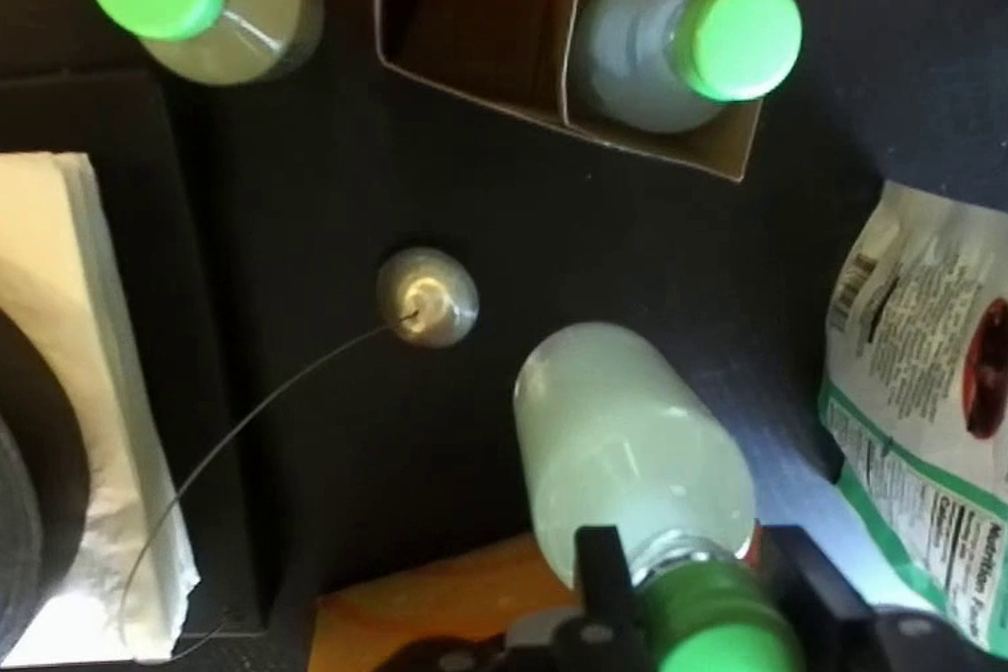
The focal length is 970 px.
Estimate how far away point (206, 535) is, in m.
0.395
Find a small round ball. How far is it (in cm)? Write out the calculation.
Position in the image: (428, 296)
Edge pixels: (379, 298), (477, 298)
Size in pixels = 477 - 379 = 98 px
Real size: about 3.8 cm
Depth = focal length * real size / size in pixels = 970 * 3.8 / 98 = 37.6 cm
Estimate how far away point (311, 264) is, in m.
0.395
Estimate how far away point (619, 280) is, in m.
0.412
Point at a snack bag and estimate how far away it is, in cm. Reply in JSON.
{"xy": [982, 396], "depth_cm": 30.5}
